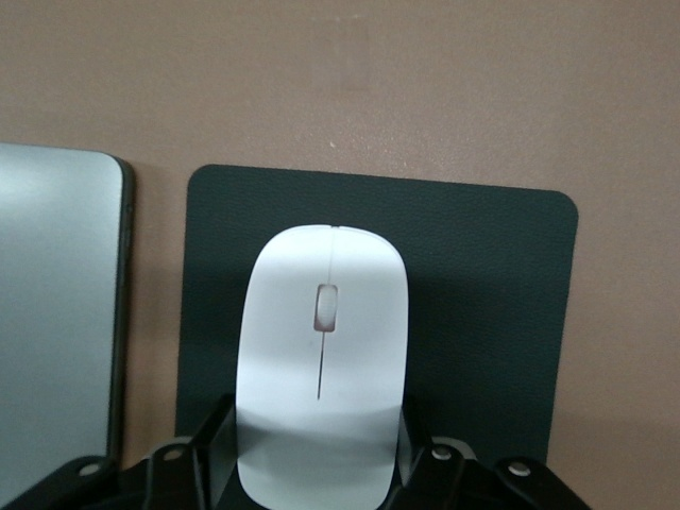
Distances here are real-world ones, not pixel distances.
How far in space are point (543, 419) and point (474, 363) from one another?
39 mm

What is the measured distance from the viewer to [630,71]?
6.56 inches

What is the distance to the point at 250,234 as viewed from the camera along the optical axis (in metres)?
0.175

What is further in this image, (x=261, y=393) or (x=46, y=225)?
(x=46, y=225)

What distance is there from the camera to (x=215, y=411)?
0.142 meters

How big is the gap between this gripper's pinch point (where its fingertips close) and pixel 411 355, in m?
0.046

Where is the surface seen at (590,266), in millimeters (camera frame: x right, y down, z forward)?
(104, 3, 172)

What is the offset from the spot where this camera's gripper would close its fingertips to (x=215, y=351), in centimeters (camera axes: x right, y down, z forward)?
(-4.5, -2.2, 1.4)

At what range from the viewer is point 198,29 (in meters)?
0.171

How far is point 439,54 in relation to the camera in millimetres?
168

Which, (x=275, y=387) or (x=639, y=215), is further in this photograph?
(x=639, y=215)

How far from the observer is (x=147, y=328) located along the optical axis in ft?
0.588

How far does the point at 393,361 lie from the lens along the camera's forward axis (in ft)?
0.464

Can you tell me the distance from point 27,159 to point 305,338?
13.6cm

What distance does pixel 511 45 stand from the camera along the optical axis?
0.167 metres

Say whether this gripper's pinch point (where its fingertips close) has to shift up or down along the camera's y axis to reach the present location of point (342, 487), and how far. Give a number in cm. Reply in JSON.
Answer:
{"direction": "down", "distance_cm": 1.8}

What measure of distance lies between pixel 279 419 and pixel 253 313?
37 mm

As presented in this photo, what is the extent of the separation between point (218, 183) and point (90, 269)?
6.3cm

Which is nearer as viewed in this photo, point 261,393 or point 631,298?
point 261,393

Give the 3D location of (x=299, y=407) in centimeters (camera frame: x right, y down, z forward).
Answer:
(-1.5, 5.1, 14.1)

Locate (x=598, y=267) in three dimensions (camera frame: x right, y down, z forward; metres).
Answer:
(0.107, 0.003, 0.172)

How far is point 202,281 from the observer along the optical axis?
0.579ft

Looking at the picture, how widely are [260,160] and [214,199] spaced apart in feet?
0.084

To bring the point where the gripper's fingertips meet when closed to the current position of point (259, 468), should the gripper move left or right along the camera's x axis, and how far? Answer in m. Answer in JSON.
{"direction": "left", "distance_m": 0.019}

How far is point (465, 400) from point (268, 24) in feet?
0.587
